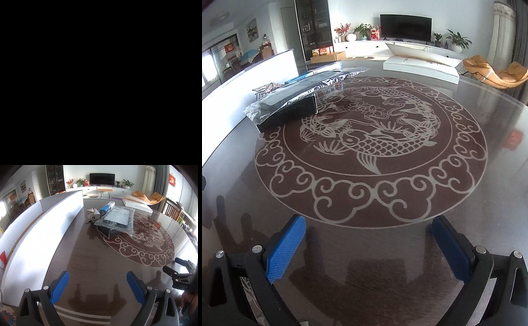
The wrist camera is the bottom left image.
**Question:** Between the bagged dark slab seen at (117, 217) and the spot at (76, 278), which is further from where the shot was taken?
**Answer:** The bagged dark slab seen at (117, 217) is further away.

**Question:** Q: distance between the bagged dark slab seen at (117, 217) and the spot at (136, 287) in inches?
**Answer:** Somewhere around 7.6 inches.

**Question:** Depth reading at the spot at (36, 219) in inches?
**Answer:** Roughly 12.6 inches from the viewpoint.

**Question:** So how far away from us is the big white bin seen at (41, 234) in this picture in inches?
**Answer:** Somewhere near 5.0 inches.

**Question:** What's the z-distance of the little blue box seen at (105, 209) from the camera in inches?
**Answer:** Roughly 9.8 inches.

**Question:** I want to know how far the black box seen at (110, 232) is from the camera. Give it in inches.
**Answer:** About 7.5 inches.

**Question:** Need to know if the spot at (43, 236) is further from the camera than the spot at (73, 195).
**Answer:** No

**Question:** Check the photo: how much farther is the spot at (58, 248) than the spot at (58, 292) in inches?
**Answer:** Around 4.8 inches, I think.

